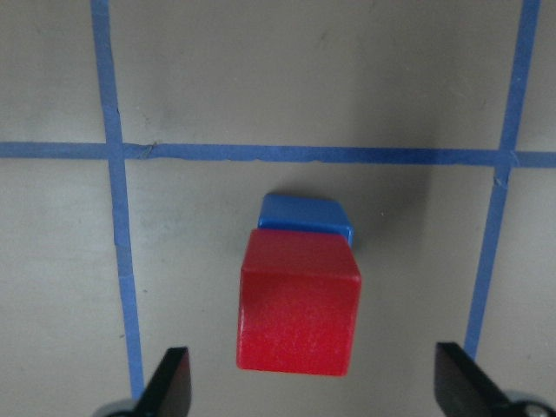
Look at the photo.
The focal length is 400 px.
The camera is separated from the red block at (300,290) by 17cm.
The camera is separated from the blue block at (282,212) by 22cm.
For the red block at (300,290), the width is 5cm.
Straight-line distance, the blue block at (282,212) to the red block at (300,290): 6cm.
